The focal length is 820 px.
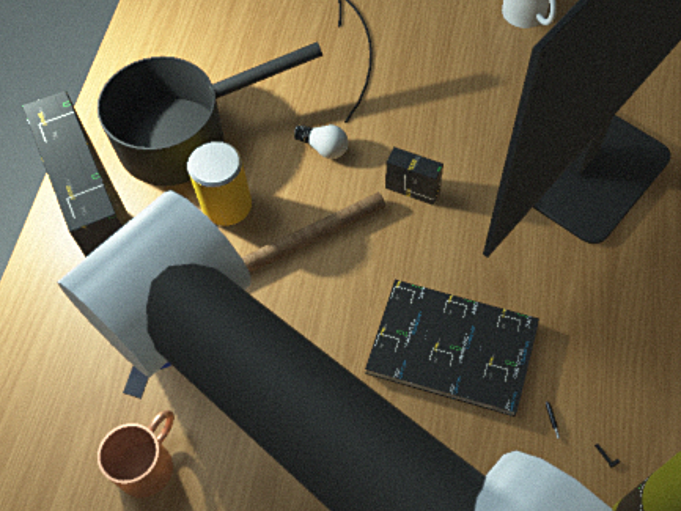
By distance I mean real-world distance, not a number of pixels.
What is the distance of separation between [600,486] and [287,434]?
2.181 feet

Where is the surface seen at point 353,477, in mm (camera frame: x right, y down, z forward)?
(7, 123, 451)

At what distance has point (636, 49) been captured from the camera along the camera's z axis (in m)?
0.98

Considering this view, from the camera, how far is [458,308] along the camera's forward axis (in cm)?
111.9

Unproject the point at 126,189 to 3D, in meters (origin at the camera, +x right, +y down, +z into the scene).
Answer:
(-0.320, -0.098, 1.255)

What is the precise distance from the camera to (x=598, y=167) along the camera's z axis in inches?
48.50

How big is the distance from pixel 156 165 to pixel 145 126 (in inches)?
5.00

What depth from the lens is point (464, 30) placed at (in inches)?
54.55

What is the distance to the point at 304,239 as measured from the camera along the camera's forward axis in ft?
3.86

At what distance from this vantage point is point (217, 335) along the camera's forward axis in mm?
530

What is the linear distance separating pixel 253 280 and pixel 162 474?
0.986ft

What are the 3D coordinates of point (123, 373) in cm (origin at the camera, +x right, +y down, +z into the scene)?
(-29.1, 15.9, 111.0)

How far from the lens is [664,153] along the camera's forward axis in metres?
1.24

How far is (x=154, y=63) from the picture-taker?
126.2cm

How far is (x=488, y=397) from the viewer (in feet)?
3.46

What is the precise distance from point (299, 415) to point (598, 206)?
0.84m
